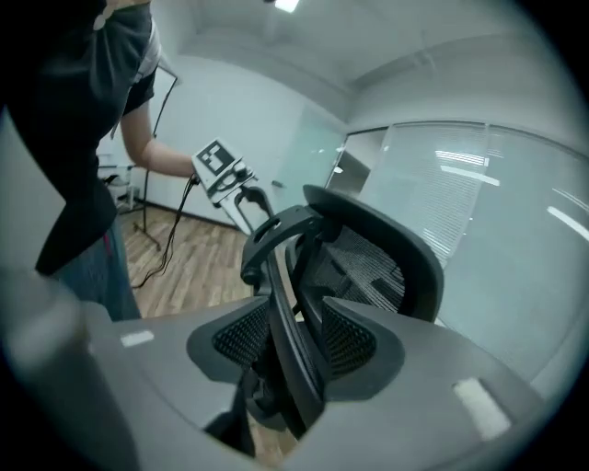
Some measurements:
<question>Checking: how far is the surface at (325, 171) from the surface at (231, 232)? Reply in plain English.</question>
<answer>roughly 1.89 m</answer>
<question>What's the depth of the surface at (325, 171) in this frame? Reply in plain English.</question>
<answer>Its depth is about 2.22 m.</answer>
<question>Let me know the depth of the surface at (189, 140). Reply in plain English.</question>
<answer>I'd say 1.52 m.</answer>
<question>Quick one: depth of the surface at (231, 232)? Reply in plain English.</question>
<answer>Estimated at 2.23 m.</answer>
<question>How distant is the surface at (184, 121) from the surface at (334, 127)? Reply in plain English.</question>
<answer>About 2.33 m.</answer>
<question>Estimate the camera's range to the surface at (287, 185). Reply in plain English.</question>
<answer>Close to 2.19 m.</answer>
